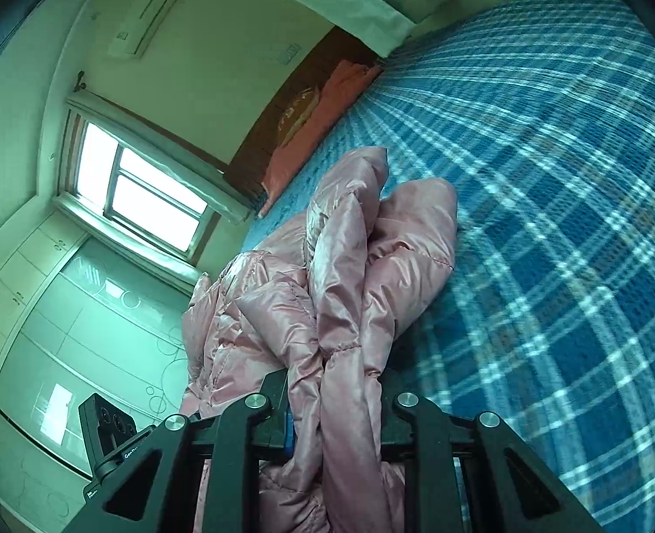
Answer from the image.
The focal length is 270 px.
lens-to-spot at pixel 444,259 distance:
4.4 in
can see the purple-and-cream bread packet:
no
jacket position in the image:
342,260
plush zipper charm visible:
no
